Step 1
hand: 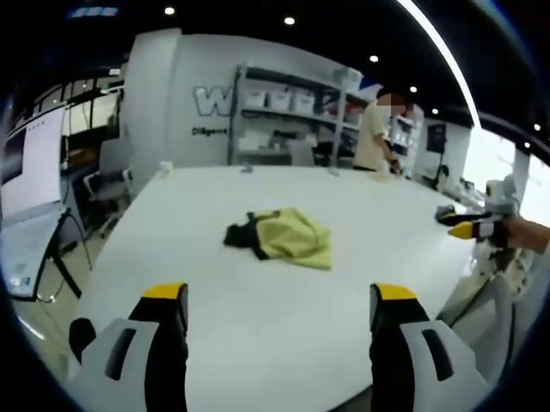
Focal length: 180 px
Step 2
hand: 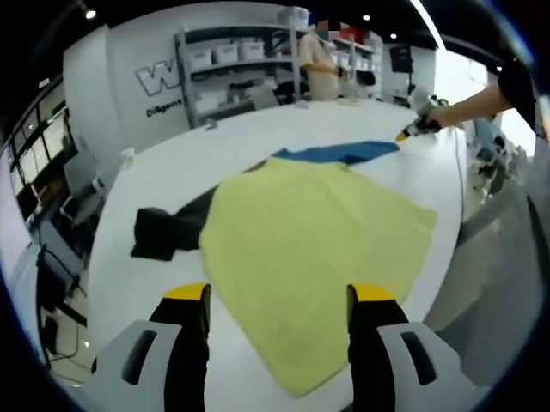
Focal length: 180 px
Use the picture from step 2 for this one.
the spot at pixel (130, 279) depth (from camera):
0.216 meters
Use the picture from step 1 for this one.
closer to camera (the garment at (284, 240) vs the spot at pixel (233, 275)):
The spot at pixel (233, 275)
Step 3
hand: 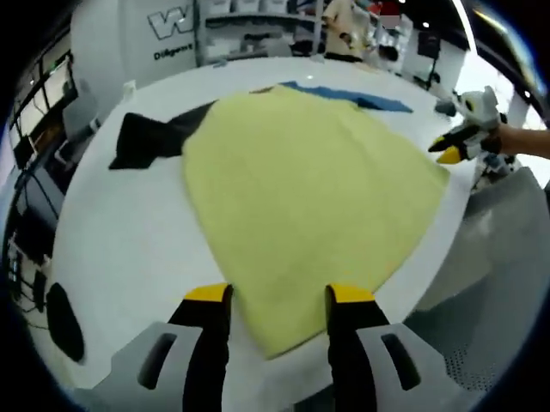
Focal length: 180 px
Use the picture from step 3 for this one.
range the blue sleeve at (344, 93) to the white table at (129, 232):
0.548 meters
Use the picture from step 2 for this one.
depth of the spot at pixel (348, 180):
0.370 meters
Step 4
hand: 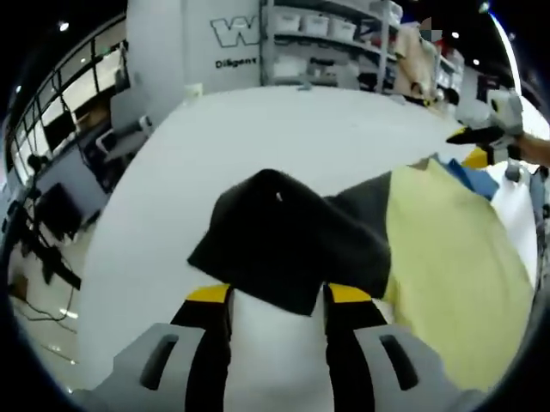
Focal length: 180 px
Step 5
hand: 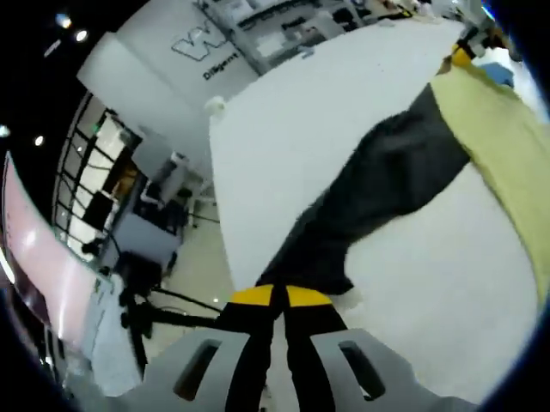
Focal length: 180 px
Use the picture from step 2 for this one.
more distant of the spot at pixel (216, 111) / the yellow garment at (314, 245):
The spot at pixel (216, 111)
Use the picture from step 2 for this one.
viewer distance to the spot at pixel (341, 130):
0.661 meters
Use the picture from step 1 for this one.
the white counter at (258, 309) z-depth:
0.265 meters
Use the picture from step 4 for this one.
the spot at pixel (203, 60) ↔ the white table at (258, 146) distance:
2.393 meters
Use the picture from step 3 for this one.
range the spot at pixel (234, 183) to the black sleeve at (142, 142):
0.171 meters
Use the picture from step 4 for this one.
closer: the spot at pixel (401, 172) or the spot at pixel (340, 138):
The spot at pixel (401, 172)
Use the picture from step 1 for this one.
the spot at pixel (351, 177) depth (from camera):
1.265 meters
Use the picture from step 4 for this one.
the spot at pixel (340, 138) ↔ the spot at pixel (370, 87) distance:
2.445 meters
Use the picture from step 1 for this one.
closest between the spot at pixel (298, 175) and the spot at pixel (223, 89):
The spot at pixel (298, 175)
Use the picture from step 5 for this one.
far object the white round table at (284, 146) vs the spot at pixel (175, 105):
The spot at pixel (175, 105)
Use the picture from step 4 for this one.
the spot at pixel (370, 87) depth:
1.869 meters
